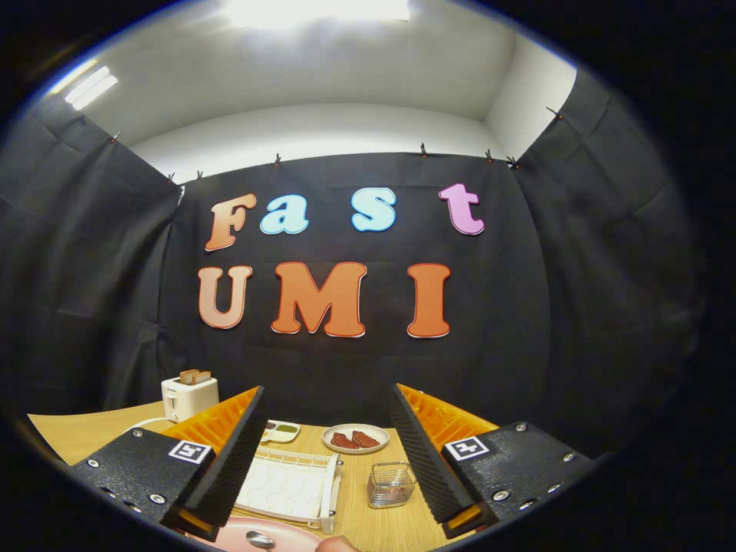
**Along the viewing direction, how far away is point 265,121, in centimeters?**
roughly 149.7cm

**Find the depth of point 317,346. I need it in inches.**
roughly 32.7in

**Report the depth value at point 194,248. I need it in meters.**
roughly 0.998m

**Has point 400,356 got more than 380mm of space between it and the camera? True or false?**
true

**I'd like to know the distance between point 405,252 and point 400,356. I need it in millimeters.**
roughly 425mm

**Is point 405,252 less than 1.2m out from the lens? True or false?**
true

